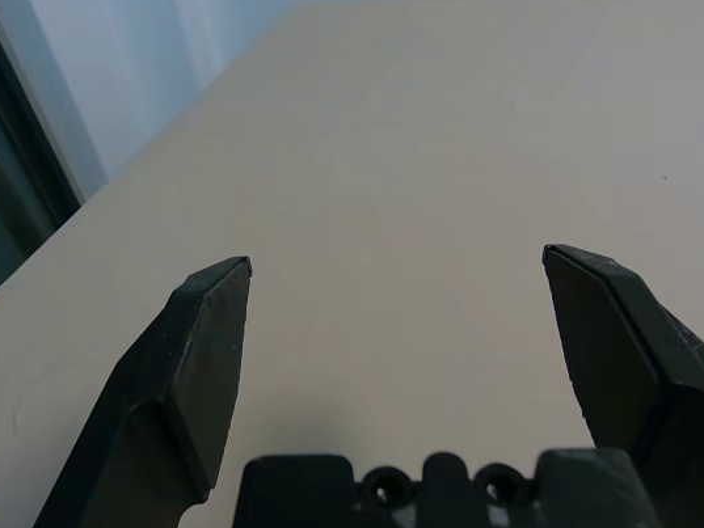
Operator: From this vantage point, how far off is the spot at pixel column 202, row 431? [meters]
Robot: 0.089 meters
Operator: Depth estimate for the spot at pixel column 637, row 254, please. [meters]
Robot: 0.254 meters
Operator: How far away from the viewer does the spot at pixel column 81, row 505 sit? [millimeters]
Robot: 65 millimeters
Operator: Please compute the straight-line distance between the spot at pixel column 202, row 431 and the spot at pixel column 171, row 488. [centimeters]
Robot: 1.0 centimeters
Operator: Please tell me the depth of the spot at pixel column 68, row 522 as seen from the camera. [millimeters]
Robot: 63 millimeters
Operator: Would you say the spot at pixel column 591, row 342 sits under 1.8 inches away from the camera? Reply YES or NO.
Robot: NO
